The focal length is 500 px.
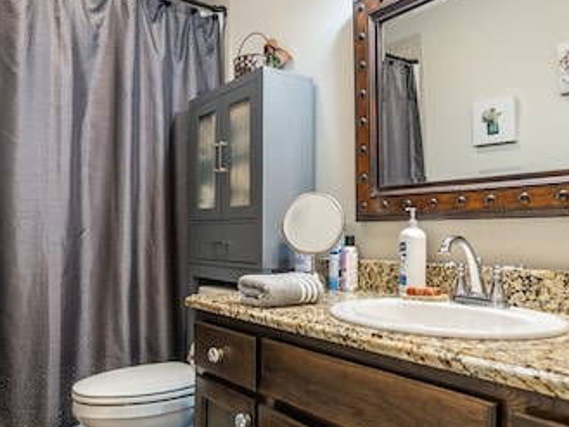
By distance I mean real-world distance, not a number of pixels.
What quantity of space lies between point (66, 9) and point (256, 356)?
1.68 metres

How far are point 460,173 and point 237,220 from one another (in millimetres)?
854

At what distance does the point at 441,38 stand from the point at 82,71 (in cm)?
147

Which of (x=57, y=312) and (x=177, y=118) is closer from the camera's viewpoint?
(x=57, y=312)

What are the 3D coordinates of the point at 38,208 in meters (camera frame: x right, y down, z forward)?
(-0.95, -0.02, 1.95)

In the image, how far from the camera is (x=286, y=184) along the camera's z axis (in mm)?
1807

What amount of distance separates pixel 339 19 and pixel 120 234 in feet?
4.06

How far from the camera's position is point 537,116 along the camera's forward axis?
120cm

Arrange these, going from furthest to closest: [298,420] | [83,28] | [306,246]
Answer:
1. [83,28]
2. [306,246]
3. [298,420]

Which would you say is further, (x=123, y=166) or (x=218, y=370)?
(x=123, y=166)

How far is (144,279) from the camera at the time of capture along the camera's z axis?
2.17m

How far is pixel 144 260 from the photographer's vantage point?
85.9 inches

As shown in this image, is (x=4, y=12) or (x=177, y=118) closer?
(x=4, y=12)

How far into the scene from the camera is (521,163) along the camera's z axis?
4.02 ft

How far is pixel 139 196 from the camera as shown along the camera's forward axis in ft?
7.22

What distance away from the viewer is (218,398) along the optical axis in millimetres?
1339

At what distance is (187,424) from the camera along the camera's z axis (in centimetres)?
179

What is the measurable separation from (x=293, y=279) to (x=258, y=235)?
45cm

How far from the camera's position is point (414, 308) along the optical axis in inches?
49.8

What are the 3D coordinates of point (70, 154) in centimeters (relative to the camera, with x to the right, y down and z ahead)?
(-88, -24, 207)

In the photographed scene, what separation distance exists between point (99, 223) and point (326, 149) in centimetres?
101

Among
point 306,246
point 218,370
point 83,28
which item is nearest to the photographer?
point 218,370

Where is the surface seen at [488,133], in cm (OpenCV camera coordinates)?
(54, -21, 130)
